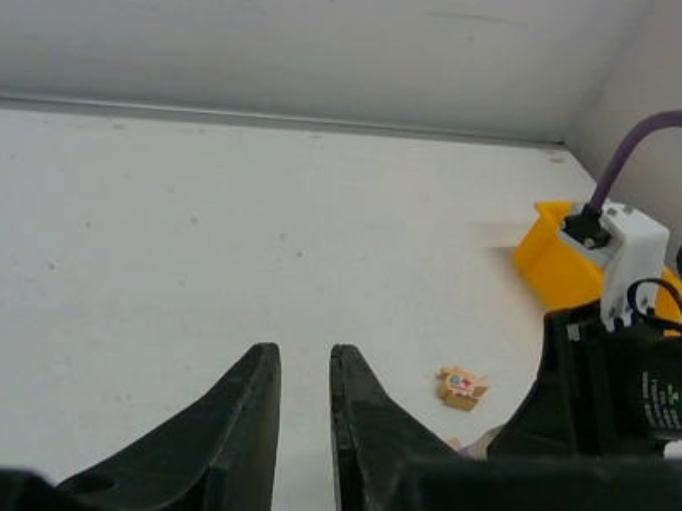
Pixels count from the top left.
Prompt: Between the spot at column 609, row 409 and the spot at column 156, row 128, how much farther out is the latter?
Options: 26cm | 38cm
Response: 38cm

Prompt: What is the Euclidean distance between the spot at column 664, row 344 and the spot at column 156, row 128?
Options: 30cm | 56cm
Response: 56cm

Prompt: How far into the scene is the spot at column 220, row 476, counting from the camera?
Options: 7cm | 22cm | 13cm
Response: 7cm

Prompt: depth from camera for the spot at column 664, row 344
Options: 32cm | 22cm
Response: 32cm

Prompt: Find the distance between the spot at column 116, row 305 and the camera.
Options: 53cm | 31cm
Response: 53cm

